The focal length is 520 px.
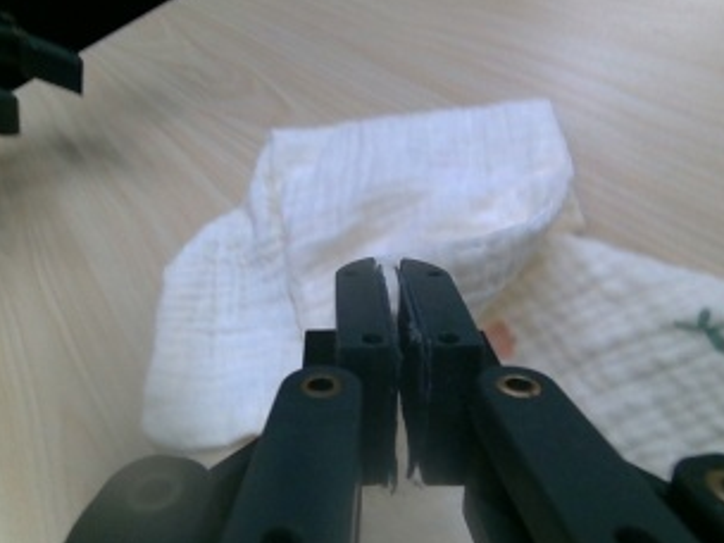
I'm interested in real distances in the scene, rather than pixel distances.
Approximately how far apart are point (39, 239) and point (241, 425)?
20.5cm

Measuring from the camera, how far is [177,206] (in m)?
0.291

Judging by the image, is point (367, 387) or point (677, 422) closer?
point (367, 387)

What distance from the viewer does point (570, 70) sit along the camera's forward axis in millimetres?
281

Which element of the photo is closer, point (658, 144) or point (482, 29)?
point (658, 144)

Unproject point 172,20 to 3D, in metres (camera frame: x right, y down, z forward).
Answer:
(-0.177, -0.235, 0.474)

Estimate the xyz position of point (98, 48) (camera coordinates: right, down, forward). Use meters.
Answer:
(-0.251, -0.212, 0.481)

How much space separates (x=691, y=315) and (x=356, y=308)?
0.480 ft

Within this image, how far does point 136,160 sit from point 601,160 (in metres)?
0.275

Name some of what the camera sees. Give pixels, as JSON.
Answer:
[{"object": "cloth", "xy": [398, 186]}]

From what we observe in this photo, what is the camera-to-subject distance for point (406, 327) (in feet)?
0.296

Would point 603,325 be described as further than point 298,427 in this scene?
Yes

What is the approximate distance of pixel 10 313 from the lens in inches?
10.64

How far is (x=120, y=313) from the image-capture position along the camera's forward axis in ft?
0.817

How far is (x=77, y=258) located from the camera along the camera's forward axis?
285 millimetres

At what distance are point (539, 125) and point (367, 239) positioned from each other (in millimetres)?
94

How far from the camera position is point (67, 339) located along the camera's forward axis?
0.810ft

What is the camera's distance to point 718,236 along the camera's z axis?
0.197 m
